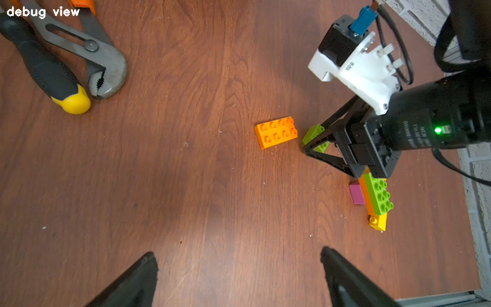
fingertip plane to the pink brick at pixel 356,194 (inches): 7.0
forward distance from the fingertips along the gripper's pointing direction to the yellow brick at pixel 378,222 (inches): 6.2
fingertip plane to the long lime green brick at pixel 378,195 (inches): 6.6
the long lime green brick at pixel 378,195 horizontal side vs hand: right
